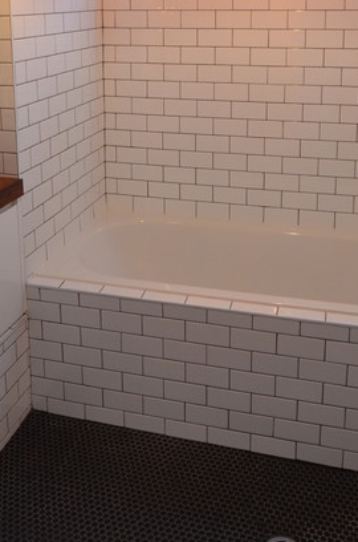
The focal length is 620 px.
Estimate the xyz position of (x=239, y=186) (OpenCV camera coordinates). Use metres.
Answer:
(0.30, -0.43, 3.12)

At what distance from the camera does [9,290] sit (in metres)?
2.45

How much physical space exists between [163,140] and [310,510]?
1.72m

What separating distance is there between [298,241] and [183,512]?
1.31 m

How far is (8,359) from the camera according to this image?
2535mm

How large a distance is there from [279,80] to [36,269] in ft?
4.60

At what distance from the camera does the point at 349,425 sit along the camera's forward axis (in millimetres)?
2417

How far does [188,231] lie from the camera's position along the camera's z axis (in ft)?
10.5

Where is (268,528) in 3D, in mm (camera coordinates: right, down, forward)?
(287, 787, 2275)

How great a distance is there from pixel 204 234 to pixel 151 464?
1108mm

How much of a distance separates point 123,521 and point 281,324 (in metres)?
0.82

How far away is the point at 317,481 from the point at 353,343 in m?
0.51

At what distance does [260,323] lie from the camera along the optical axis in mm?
2359

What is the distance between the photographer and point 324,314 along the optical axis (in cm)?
233

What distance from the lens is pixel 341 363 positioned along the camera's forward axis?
2330mm

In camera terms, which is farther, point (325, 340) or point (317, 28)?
point (317, 28)

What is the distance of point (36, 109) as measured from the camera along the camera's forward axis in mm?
2467

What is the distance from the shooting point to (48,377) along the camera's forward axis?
272cm

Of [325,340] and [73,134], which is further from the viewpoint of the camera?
[73,134]

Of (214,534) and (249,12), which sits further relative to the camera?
(249,12)

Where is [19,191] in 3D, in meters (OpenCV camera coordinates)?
(-0.61, -0.31, 2.39)
